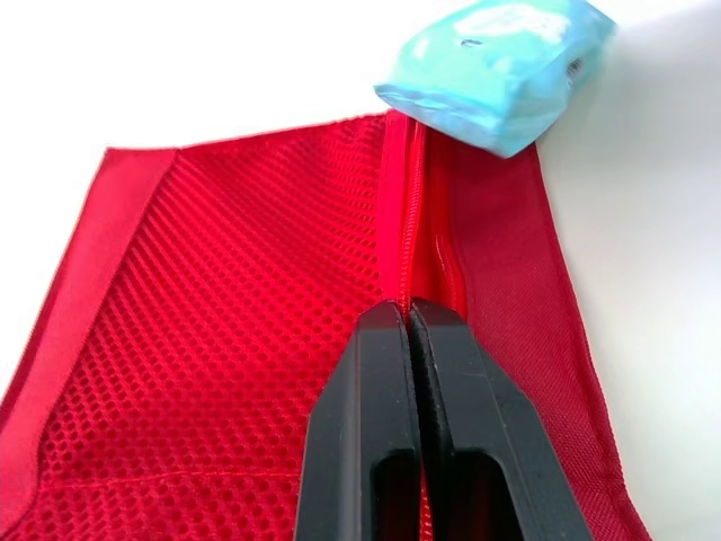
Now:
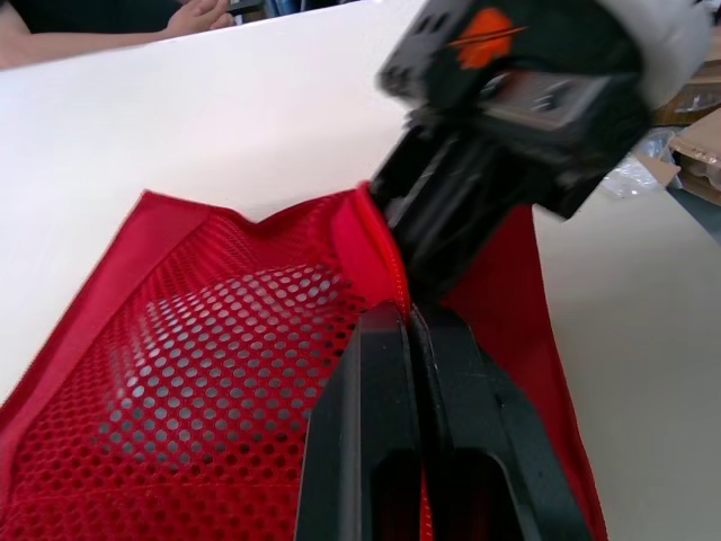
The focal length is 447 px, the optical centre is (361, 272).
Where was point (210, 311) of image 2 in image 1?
moved
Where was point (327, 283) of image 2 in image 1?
moved
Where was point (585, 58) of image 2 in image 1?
out of view
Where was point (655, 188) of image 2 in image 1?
out of view
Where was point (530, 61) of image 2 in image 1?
out of view
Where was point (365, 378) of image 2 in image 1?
on the gripper
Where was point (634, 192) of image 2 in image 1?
out of view
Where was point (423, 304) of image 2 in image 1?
on the gripper
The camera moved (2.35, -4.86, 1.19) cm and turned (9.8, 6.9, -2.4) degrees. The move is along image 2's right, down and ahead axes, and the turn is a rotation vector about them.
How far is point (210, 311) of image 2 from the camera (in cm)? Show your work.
In image 1: it moved, so can't triangulate
Depth by eye ≈ 14.0 cm
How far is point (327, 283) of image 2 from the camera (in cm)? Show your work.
In image 1: it moved, so can't triangulate
Depth by eye ≈ 13.8 cm
